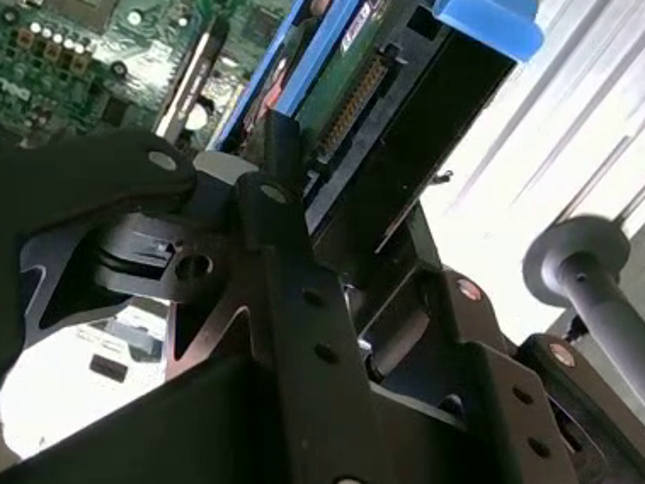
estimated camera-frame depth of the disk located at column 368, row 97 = 13.3 centimetres
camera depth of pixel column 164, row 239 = 10.7 centimetres
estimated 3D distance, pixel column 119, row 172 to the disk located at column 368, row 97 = 5.4 centimetres
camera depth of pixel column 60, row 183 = 9.1 centimetres
